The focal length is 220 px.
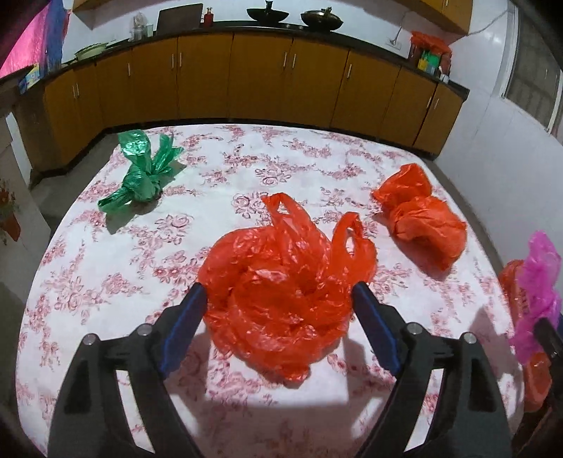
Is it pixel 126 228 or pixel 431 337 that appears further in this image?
pixel 126 228

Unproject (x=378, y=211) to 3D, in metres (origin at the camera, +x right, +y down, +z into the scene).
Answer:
(0.108, -0.020, 0.220)

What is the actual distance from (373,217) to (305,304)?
15.0 centimetres

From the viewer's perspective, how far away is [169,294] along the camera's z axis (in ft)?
0.438

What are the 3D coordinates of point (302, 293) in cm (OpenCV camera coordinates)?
(1.1, 3.1, 10.1)

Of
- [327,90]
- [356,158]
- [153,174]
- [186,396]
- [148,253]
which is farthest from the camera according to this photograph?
[327,90]

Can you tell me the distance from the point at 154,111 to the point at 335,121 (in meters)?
1.384

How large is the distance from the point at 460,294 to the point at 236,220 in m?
0.237

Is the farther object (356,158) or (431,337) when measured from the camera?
(356,158)

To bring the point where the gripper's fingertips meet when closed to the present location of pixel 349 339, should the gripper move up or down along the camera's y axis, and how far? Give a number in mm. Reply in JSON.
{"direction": "down", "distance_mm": 39}

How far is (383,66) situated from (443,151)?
1.029 meters

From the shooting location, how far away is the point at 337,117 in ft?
4.639

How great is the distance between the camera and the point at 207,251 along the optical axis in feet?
0.529

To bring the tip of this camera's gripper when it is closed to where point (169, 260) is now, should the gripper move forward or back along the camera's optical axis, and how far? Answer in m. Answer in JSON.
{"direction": "forward", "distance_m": 0.020}

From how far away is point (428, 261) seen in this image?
0.595 feet

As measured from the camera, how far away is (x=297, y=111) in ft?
4.540

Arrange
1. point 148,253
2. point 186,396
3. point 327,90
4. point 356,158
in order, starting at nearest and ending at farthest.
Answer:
point 186,396
point 148,253
point 356,158
point 327,90

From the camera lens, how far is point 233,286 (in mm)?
107

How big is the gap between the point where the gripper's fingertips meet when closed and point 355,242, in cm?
8.0

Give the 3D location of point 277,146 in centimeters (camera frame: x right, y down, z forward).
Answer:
(-0.3, -11.4, 28.0)

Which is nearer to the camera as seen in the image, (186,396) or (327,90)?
(186,396)

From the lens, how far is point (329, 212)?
20.7cm

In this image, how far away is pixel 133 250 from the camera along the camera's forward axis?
0.493ft

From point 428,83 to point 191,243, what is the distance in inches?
75.67

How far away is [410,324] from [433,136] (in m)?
2.111

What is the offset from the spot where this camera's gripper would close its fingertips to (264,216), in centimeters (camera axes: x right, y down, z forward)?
(-1.4, -4.7, 6.3)

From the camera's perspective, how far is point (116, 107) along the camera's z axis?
3.734ft
